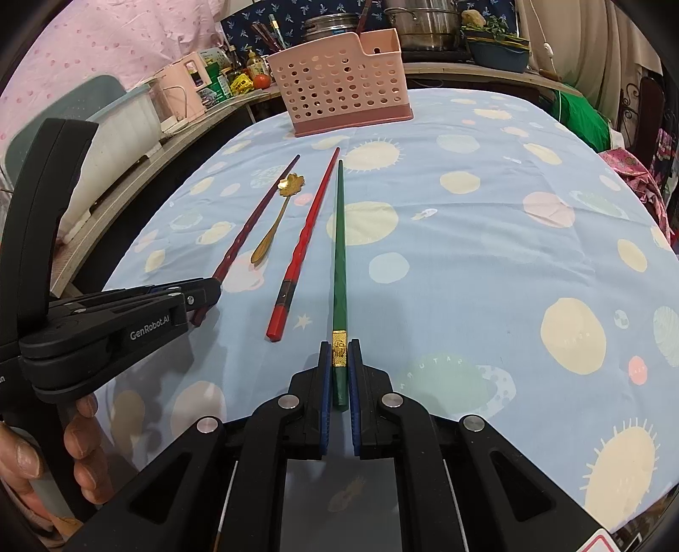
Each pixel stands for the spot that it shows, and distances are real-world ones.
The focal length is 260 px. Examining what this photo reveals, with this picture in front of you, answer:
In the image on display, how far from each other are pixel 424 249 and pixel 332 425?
116 millimetres

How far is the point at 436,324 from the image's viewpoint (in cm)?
12.8

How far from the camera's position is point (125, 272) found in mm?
259

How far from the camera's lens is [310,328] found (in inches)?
5.72

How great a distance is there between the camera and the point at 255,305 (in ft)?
0.544

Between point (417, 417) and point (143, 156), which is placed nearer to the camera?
point (417, 417)

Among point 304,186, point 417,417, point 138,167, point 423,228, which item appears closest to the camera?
point 417,417

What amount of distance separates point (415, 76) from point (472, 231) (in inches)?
29.19

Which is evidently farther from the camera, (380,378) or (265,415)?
(380,378)

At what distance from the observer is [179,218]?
0.960ft

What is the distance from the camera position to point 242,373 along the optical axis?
0.450ft

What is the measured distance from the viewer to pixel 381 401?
0.076 metres

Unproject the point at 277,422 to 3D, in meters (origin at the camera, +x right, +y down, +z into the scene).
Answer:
(-0.018, 0.039, 0.066)

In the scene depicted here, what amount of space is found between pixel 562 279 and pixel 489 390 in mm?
86

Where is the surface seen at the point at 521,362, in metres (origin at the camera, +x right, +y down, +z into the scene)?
(0.087, 0.037, 0.101)

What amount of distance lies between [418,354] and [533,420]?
0.221ft

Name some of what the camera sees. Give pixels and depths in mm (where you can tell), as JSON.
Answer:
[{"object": "green bag", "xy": [582, 114]}, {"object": "green chopstick", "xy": [339, 242], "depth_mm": 177}]

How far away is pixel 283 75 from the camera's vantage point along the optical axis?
0.932ft
